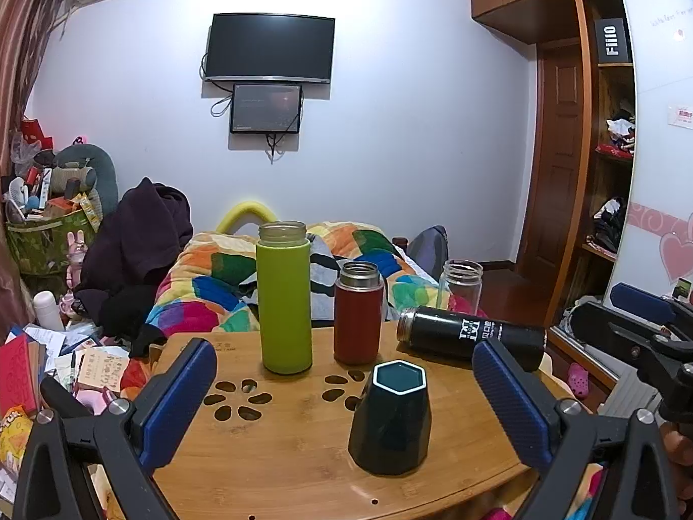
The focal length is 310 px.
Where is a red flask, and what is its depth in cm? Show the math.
Location: (359, 313)
Edges: (334, 313), (384, 314)
Apparent size = √((384 − 334)² + (314 − 313)²) = 50 px
Actual size ≈ 6.2 cm
Depth = focal length × actual size / apparent size = 310 × 6.2 / 50 = 38.4 cm
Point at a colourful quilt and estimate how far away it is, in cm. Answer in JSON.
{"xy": [225, 275], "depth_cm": 84.9}
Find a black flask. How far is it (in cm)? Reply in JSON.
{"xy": [472, 336], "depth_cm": 37.1}
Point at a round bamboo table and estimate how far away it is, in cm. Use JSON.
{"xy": [285, 472], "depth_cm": 21.6}
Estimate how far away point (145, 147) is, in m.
1.496
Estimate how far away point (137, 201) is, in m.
0.855
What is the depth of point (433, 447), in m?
0.248
